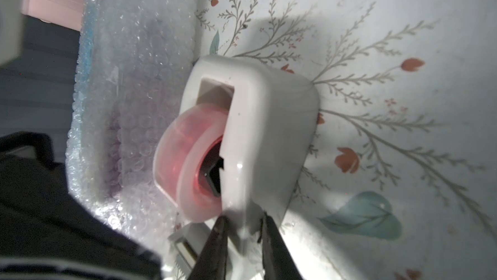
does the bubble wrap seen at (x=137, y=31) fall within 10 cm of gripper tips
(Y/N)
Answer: N
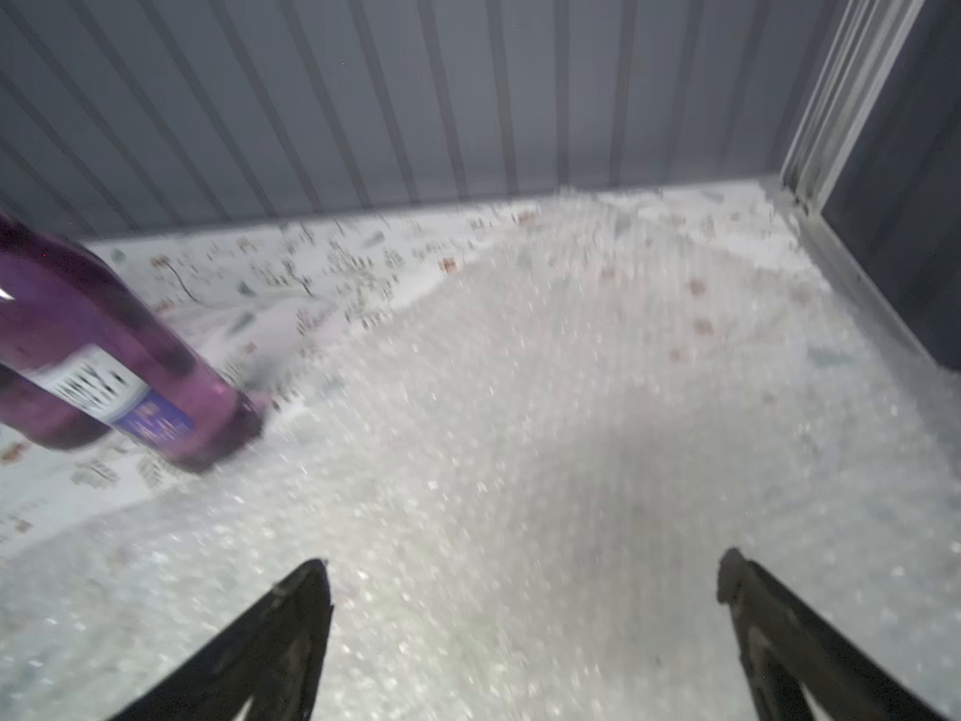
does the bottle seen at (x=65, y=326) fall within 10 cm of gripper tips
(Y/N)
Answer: N
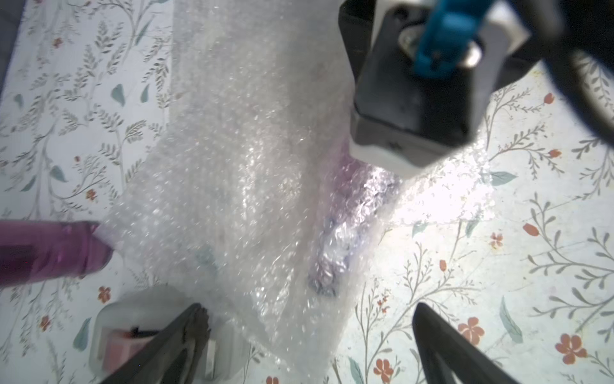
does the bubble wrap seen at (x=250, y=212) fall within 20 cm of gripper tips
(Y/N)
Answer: Y
